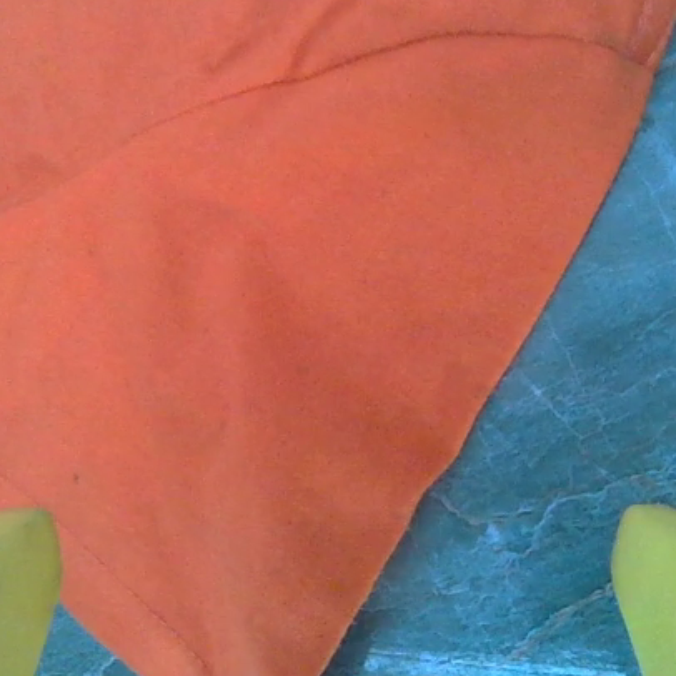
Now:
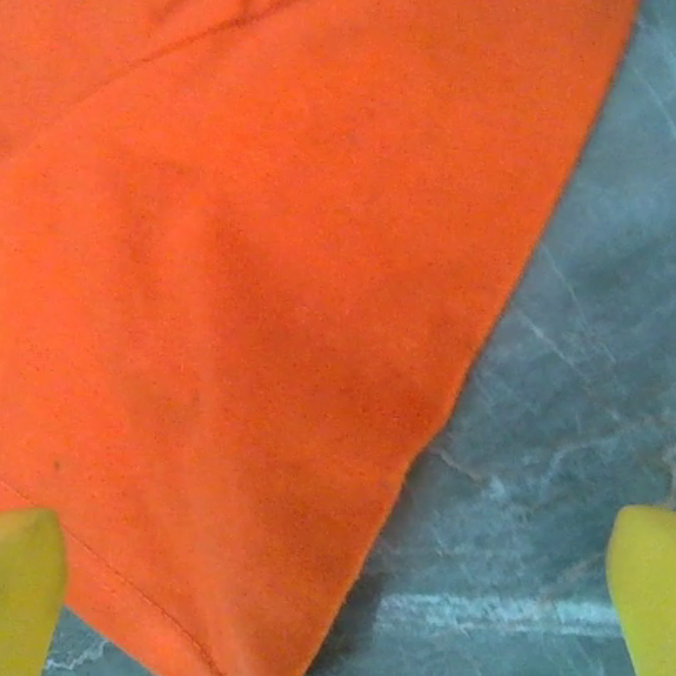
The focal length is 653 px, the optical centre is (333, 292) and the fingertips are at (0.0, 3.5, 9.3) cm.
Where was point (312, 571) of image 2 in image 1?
[324, 592]
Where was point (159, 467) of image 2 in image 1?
[177, 486]
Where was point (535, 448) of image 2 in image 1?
[529, 498]
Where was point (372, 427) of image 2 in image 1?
[386, 460]
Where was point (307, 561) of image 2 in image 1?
[319, 583]
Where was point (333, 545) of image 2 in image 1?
[345, 569]
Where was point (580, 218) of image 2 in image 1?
[579, 291]
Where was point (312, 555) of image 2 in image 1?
[324, 577]
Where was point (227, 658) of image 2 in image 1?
[230, 675]
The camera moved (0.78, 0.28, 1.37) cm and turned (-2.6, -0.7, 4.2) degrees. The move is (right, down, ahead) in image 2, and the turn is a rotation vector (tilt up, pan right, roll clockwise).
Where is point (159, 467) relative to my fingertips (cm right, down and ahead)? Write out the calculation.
Same point in image 1: (177, 486)
Lens distortion: small
Corrected for the turn = (177, 486) rotated by (2.6, 0.7, -4.2) degrees = (201, 464)
Shift in x = 201 - 159 = 42 px
Pixels from centre = 201 - 333 = -132 px
Depth = (focal length * move right - pixels from centre * move ahead) / shift = (653 * 0.78 - (-132) * 1.37) / 42 = (509.34 - (-180.84)) / 42 = 690.18 / 42 = 16.4 cm
Right of the camera = (x - centre x) * depth / focal length = (159 - 333) * 16.4 / 653 = -4.4 cm
Down from the camera = (y - centre y) * depth / focal length = (467 - 292) * 16.4 / 653 = 4.4 cm
From the fingertips = (right, down, depth) - fingertips = (-4.4, 4.4, 16.4) - (0.0, 3.5, 9.3) = (-4.4, 0.9, 7.1) cm
Between the fingers? no
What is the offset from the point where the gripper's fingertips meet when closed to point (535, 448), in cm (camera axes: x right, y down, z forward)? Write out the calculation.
Same point in image 1: (529, 498)
Lens distortion: small, but the parallax is too slight for a reliable depth
Estimated depth ≈ 12.8 cm
Right of the camera = (x - centre x) * depth / focal length = (535 - 333) * 12.8 / 653 = 4.0 cm
Down from the camera = (y - centre y) * depth / focal length = (448 - 292) * 12.8 / 653 = 3.1 cm
From the fingertips = (right, down, depth) - fingertips = (4.0, 3.1, 12.8) - (0.0, 3.5, 9.3) = (4.0, -0.4, 3.5) cm
Between the fingers? no
